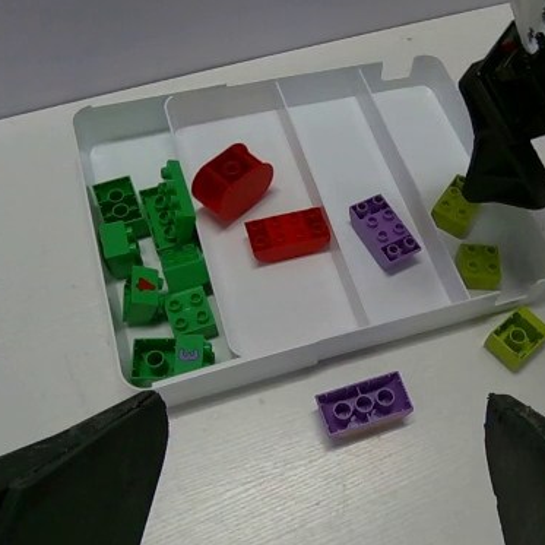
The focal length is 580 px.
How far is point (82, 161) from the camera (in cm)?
47.9
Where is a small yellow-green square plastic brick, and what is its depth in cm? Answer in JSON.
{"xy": [522, 332], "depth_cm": 44.2}
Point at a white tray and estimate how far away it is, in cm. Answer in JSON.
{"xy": [347, 135], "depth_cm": 53.7}
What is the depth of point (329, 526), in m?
0.388
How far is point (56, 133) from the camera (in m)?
0.518
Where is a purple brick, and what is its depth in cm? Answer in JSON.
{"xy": [373, 402], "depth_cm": 40.8}
